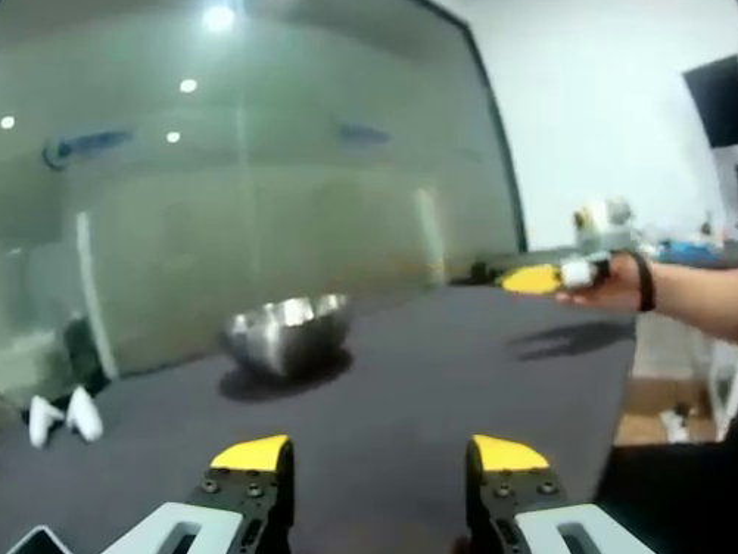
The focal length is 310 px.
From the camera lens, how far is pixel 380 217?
96.4 cm

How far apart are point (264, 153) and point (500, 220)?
114.7cm

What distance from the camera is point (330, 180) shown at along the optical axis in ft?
2.81

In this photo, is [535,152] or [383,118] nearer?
[383,118]

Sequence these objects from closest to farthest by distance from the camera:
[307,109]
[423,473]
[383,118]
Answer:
[423,473] → [307,109] → [383,118]

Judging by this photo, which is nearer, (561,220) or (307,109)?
(307,109)

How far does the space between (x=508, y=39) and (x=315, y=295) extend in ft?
6.05

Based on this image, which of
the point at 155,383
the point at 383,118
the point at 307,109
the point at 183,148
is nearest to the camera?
the point at 155,383

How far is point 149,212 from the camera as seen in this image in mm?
557

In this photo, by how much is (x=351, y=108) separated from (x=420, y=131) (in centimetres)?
32.2

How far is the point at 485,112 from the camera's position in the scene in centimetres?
142.1

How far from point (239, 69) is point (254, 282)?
1.940 feet

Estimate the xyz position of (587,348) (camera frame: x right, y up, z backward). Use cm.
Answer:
(26.0, -8.3, -30.0)

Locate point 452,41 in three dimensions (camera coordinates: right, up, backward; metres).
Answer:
(0.447, 1.318, -1.330)

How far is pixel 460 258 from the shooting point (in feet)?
3.96

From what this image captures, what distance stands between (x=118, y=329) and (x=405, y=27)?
1553 millimetres

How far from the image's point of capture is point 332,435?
249 millimetres

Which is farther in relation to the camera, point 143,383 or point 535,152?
point 535,152

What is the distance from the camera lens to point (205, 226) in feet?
2.11

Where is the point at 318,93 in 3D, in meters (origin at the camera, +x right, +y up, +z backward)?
(-0.157, 0.561, -0.829)

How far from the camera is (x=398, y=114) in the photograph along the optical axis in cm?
103.5

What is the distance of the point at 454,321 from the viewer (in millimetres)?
543

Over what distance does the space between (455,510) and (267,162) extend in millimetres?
800
